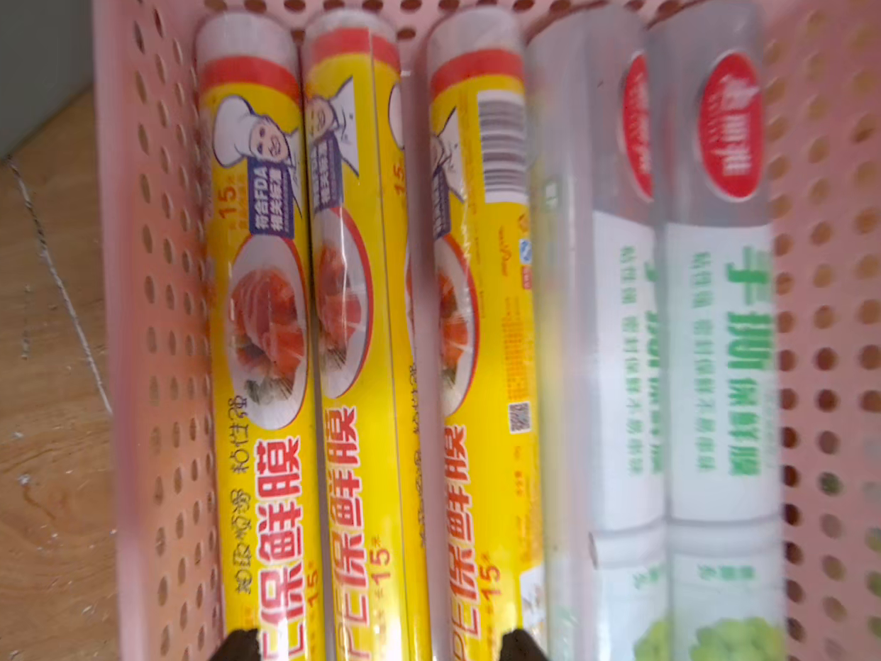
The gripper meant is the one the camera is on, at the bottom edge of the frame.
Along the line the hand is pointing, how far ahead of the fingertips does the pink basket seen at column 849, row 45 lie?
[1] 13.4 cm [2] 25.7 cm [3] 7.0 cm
1
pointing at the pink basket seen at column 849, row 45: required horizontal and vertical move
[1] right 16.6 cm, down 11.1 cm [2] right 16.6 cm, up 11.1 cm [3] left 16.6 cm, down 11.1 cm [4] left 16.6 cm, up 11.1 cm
2
